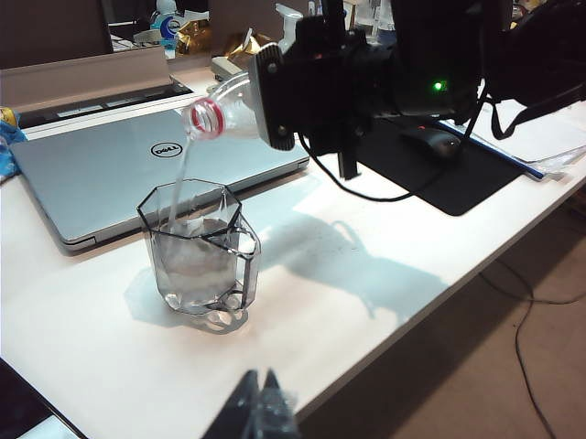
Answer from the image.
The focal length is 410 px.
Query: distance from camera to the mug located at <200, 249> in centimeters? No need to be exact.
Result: 32 cm
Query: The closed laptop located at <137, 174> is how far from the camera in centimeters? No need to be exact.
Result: 51 cm
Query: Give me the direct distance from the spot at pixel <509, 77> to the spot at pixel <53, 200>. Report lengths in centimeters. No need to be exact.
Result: 45 cm
